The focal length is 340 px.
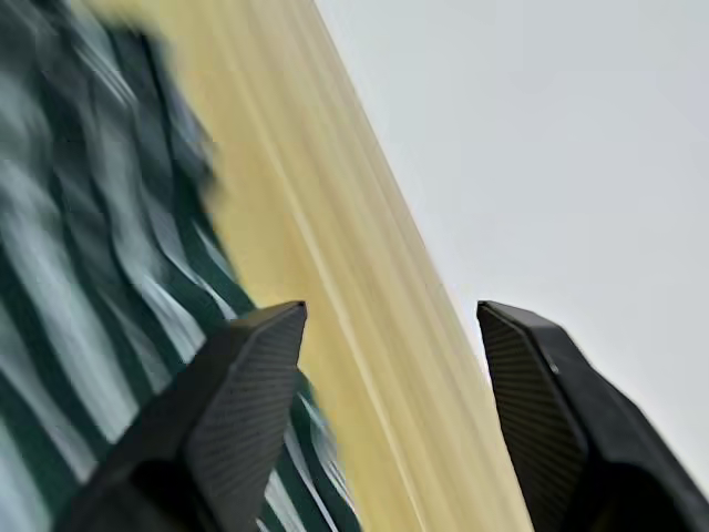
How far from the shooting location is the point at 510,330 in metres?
0.08

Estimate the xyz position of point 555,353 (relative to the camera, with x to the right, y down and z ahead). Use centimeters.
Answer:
(3.7, 1.3, 6.5)

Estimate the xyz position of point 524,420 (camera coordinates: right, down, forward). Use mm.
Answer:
(33, 28, 69)

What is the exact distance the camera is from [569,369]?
0.06 m

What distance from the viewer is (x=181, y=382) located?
2.40 inches

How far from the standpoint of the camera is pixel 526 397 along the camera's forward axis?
0.07 m

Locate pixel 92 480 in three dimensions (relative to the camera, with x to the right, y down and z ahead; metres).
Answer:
(-0.039, 0.028, 0.048)

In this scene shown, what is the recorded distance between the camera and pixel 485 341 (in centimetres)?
9.2

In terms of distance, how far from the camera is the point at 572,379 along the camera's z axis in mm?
60

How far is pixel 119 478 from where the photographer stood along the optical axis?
0.156ft

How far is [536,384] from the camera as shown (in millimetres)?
64

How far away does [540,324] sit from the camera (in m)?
0.07
